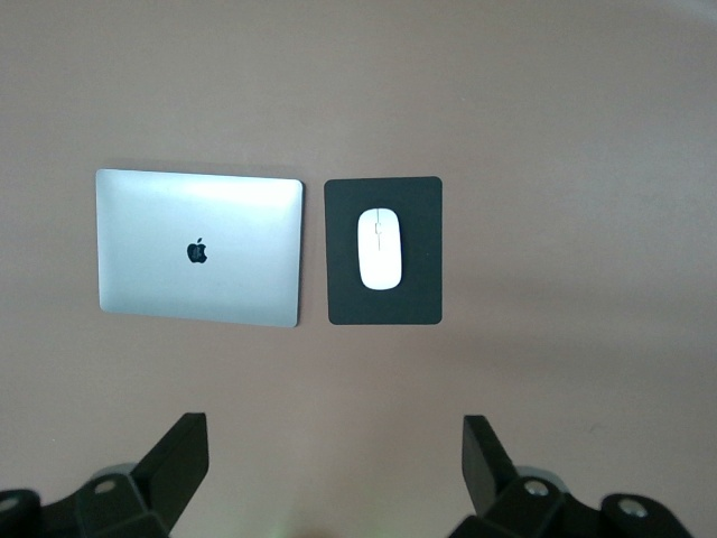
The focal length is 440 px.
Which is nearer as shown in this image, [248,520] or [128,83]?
[128,83]

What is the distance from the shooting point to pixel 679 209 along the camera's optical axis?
0.582m

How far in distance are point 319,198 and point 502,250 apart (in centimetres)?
26.6

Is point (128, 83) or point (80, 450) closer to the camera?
point (128, 83)

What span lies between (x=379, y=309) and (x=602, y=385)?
341 mm

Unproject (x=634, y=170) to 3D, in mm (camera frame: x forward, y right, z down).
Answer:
(579, 367, -138)

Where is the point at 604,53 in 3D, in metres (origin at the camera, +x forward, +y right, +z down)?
(0.561, 0.316, -0.288)

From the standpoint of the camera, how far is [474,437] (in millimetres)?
134

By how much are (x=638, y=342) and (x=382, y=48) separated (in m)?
0.541

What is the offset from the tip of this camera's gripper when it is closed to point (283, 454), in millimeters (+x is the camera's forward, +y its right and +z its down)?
(510, -111, 219)

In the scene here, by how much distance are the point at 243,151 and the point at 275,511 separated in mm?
558

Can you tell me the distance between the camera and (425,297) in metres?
0.622

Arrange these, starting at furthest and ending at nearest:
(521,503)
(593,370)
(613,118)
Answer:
(593,370) → (613,118) → (521,503)

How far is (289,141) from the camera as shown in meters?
0.604

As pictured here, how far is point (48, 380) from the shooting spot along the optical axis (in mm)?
682

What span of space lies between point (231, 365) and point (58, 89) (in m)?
0.469

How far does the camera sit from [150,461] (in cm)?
11.7

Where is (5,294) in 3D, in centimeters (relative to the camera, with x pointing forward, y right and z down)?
(66.6, -55.3, 3.2)

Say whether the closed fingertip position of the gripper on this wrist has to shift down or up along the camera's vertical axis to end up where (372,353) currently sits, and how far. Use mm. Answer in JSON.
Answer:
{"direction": "down", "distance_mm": 55}

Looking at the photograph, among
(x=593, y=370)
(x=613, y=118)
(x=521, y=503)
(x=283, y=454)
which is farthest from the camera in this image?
(x=283, y=454)

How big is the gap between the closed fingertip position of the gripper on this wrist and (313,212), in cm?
48.0

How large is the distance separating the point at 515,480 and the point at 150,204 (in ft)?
2.088

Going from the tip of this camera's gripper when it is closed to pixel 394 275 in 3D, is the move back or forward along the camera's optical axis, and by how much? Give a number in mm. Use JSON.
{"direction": "forward", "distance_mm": 440}

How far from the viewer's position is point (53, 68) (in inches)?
24.09

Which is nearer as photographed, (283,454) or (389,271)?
(389,271)

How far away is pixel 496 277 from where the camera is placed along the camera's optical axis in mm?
612

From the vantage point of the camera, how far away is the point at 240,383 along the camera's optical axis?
66.1 cm
